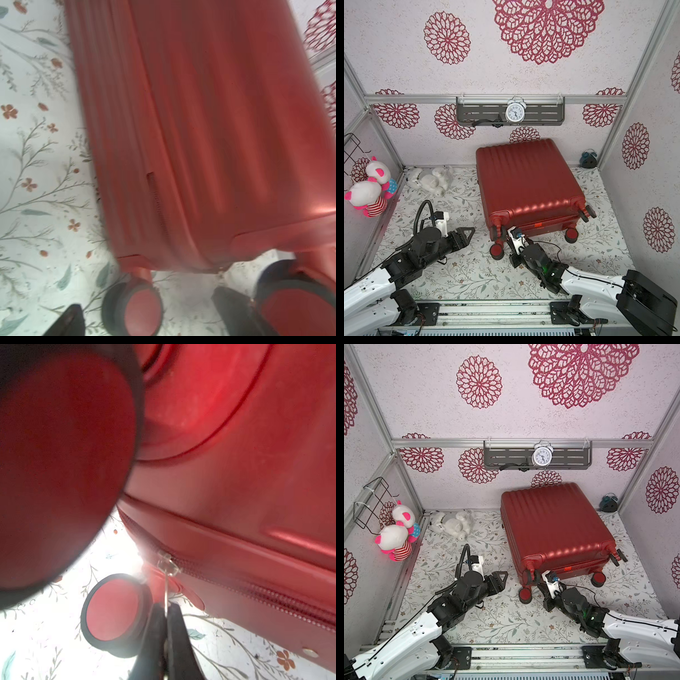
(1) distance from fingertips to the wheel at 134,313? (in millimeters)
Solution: 149
